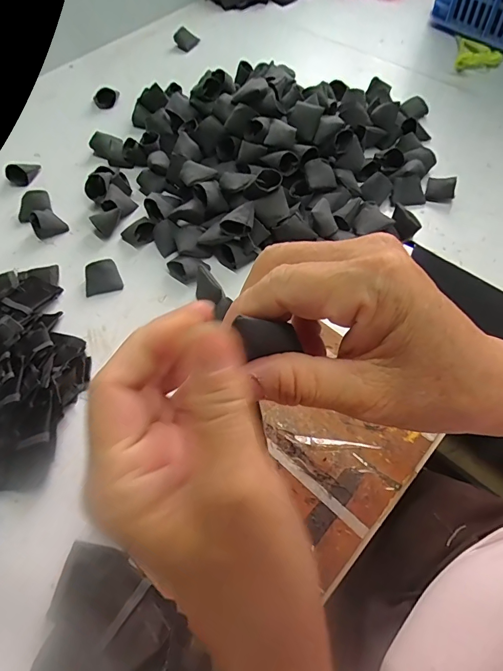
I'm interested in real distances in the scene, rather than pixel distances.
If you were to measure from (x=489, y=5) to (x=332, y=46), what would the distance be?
0.827 feet

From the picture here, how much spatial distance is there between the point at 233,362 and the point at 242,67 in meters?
0.699

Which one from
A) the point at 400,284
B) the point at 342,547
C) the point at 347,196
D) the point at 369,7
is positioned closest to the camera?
the point at 400,284

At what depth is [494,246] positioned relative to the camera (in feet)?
1.597

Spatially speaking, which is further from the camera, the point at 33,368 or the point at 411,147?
the point at 411,147

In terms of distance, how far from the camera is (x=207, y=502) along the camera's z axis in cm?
11.8

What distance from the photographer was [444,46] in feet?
2.344

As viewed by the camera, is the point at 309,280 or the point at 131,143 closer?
the point at 309,280

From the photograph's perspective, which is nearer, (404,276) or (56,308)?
(404,276)

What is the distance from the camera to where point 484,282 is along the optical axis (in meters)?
0.446

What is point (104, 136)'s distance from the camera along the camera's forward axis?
0.592 metres

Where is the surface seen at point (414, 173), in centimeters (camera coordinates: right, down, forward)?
(20.8, -20.7, 51.8)

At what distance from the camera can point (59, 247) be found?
1.693ft

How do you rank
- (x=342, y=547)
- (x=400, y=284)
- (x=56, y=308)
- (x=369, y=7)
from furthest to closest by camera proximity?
(x=369, y=7), (x=56, y=308), (x=342, y=547), (x=400, y=284)

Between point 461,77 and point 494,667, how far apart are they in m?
0.765

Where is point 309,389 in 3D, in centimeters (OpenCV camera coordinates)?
(2.1, 2.0, 15.0)

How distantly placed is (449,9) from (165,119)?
1.794 feet

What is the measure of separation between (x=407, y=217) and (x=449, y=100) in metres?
0.296

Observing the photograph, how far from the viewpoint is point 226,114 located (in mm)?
523

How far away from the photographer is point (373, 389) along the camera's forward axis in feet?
0.471

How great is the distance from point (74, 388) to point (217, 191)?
0.910 feet

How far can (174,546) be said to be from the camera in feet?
0.391

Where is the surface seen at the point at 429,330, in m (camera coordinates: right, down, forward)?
(0.059, -0.002, 0.134)
